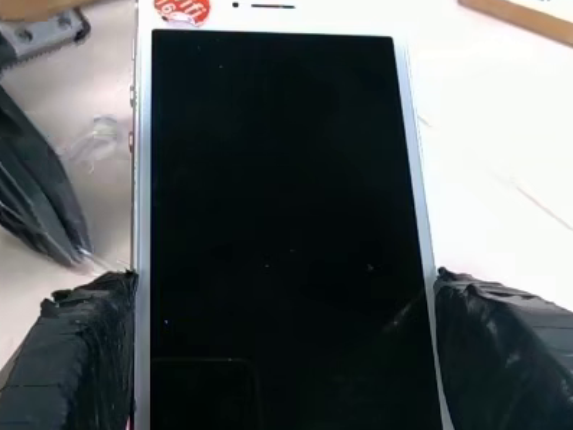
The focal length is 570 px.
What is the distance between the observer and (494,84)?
349mm

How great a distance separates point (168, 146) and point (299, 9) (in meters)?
0.04

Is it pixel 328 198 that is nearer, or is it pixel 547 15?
pixel 328 198

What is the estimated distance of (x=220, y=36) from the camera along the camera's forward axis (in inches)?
4.53

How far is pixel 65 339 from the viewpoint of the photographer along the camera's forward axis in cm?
6.7

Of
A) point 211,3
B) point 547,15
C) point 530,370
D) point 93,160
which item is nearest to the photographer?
point 530,370

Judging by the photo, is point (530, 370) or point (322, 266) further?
point (322, 266)

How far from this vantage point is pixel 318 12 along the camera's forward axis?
0.12 metres

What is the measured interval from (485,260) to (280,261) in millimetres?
170

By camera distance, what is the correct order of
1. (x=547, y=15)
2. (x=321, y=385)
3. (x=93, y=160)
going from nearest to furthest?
1. (x=321, y=385)
2. (x=93, y=160)
3. (x=547, y=15)

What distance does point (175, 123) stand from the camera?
0.350ft

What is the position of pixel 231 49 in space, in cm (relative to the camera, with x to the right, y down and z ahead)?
(-1.1, -3.3, 11.5)

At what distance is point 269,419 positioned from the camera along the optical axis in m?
0.09

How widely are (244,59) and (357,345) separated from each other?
0.06 metres

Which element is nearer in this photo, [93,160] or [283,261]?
[283,261]

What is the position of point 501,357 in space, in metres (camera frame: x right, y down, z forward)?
(0.028, 0.019, 0.076)

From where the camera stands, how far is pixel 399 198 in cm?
11.0

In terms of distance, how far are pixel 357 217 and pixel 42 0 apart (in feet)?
0.89

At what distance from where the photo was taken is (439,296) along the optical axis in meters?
0.10

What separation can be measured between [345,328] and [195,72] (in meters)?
0.06

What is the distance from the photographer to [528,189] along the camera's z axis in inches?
11.27

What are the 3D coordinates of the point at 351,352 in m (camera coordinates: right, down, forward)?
(0.011, 0.023, 0.095)
